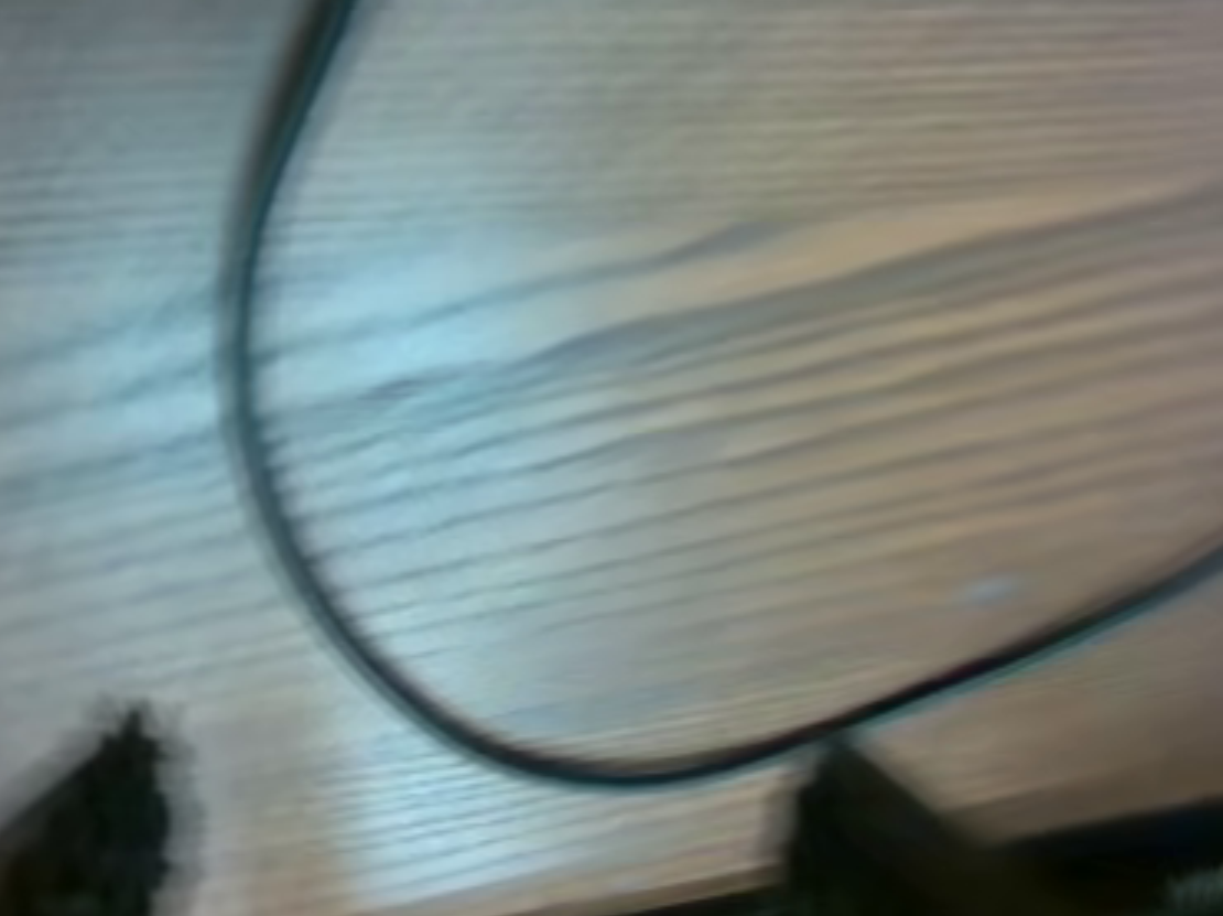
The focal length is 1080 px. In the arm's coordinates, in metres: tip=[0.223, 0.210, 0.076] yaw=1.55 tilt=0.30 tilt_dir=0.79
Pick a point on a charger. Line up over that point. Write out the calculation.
Charger: pixel (242, 365)
Going straight down, the gripper lands at: (384, 292)
Error right in the image ≈ -0.022 m
Error up in the image ≈ -0.009 m
Image right, in the arm's axes = (cos(yaw), sin(yaw)) = (cos(1.55), sin(1.55)) = (0.021, 1.000)
Image up, in the arm's axes = (-sin(yaw), cos(yaw)) = (-1.000, 0.021)
Move = error right × image right + error up × image up = -0.022 × (0.021, 1.000) + (-0.009) × (-1.000, 0.021) = (0.009, -0.022) m
New position = tip + move = (0.223, 0.210) + (0.009, -0.022) = (0.232, 0.188) m
Length of the move = √(0.009² + (-0.022)²) = 0.024 m
Lined up to begin with (within 0.02 m)? 0.024 ≥ 0.02, so no
